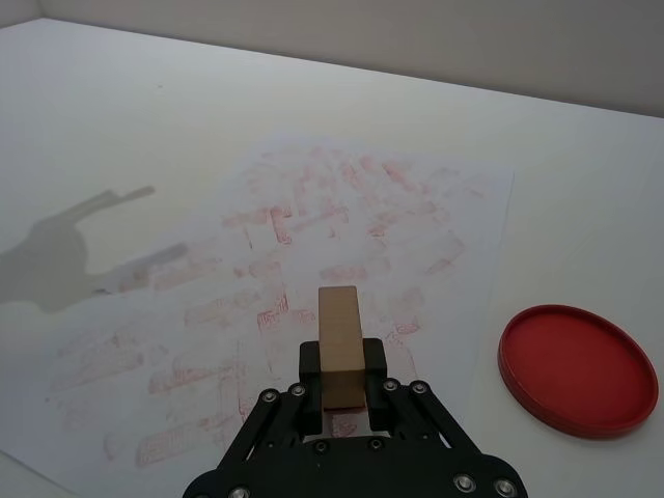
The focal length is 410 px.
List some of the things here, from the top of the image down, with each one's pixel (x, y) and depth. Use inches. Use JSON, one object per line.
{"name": "red round dish", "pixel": [572, 368], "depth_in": 7.3}
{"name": "white paper sheet", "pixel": [142, 388], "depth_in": 7.5}

